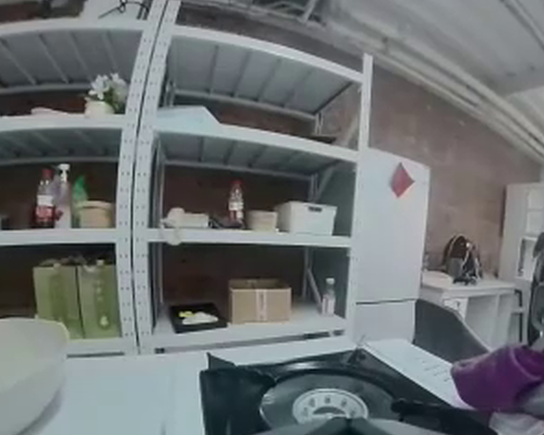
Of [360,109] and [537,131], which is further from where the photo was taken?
[537,131]

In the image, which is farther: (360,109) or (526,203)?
(526,203)

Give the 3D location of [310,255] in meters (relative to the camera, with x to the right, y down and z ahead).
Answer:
(0.256, 0.250, 1.868)

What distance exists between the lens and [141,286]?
1.061 metres

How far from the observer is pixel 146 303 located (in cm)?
106.5

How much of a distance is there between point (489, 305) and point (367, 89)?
6.913ft

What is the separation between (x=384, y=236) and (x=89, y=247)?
1613 mm

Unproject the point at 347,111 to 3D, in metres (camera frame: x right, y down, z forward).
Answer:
(0.557, -0.850, 2.154)

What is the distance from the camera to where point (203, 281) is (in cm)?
174.9

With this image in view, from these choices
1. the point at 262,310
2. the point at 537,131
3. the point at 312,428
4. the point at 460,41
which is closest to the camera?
the point at 312,428

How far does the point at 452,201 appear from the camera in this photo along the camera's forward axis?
8.176 feet

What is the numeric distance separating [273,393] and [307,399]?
0.032 m

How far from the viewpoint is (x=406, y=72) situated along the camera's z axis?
7.102 feet

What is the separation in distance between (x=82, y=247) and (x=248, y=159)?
40.52 inches

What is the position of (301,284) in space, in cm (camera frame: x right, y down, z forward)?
(19.9, 46.9, 192.3)

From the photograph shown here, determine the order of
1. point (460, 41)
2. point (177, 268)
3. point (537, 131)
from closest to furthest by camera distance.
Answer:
point (177, 268)
point (460, 41)
point (537, 131)

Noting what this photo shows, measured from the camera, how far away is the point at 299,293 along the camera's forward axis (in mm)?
1911

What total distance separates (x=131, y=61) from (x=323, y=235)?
131.0 centimetres

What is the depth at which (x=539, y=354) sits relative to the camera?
13.6cm

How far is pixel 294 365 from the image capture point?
28.6 centimetres

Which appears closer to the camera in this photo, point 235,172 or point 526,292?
point 235,172

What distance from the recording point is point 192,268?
173.5 centimetres

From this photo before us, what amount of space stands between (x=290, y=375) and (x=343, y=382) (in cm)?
5.7
